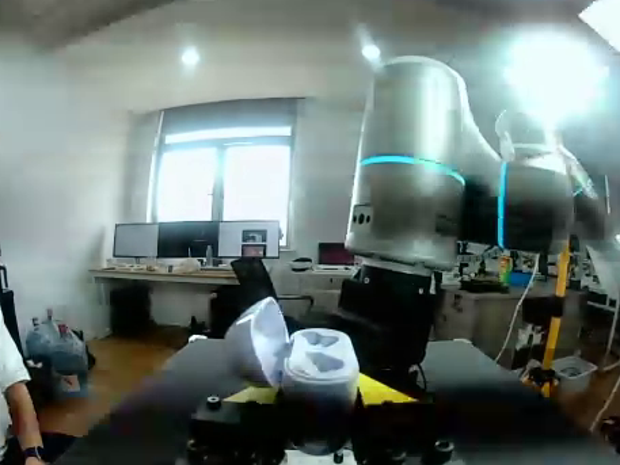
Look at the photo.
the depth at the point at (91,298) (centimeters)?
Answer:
214cm
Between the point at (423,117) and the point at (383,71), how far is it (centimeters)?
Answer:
7cm
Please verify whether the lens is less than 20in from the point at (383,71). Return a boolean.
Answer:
true
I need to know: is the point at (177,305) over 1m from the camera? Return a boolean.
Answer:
true
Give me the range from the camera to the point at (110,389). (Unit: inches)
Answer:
53in
